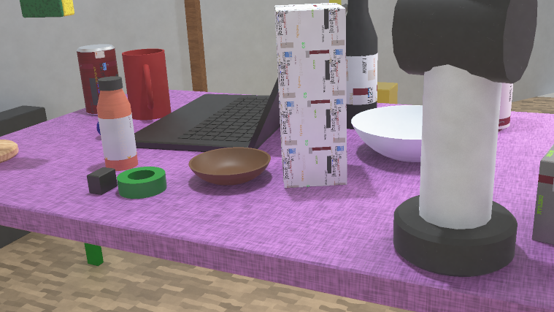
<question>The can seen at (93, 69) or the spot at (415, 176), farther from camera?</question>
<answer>The can seen at (93, 69)</answer>
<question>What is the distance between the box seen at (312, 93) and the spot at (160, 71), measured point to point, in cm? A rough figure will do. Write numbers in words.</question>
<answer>Forty-three centimetres</answer>
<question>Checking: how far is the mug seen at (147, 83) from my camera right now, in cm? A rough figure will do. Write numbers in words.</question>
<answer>Ninety-five centimetres</answer>
